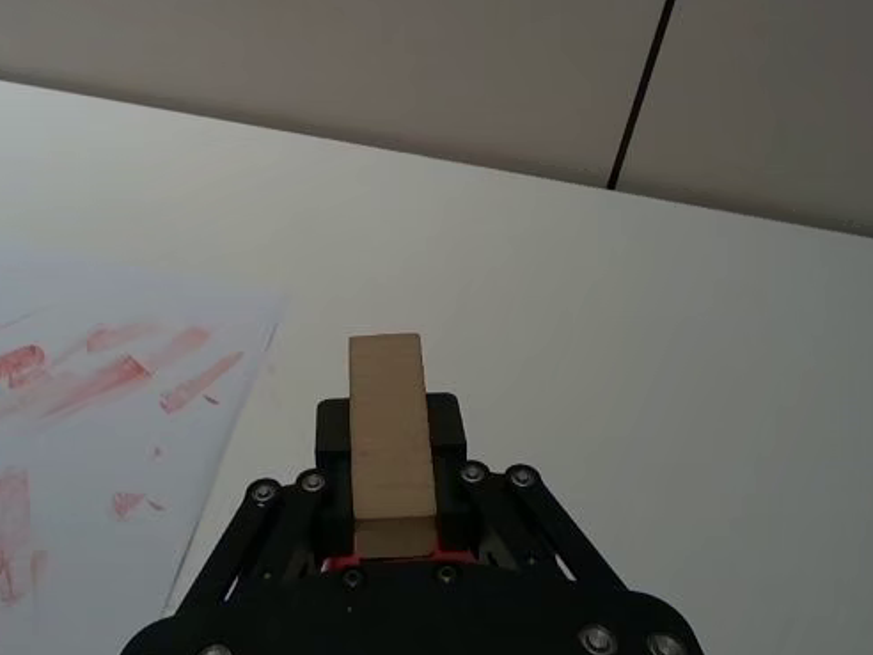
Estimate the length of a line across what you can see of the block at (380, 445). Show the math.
True size: about 1.7 cm
Edge pixels: (350, 447), (432, 444)
Apparent size = sqrt((432 - 350)^2 + (447 - 444)^2) = 82 px
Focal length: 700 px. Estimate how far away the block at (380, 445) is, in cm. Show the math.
Distance = focal length * true size / apparent size = 700 * 1.7 / 82 = 14.5 cm
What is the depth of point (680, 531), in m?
0.27
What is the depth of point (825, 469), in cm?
28.5
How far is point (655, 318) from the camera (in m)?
0.33
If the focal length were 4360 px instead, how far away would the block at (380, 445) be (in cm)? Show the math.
Distance = focal length * true size / apparent size = 4360 * 1.7 / 82 = 90.4 cm
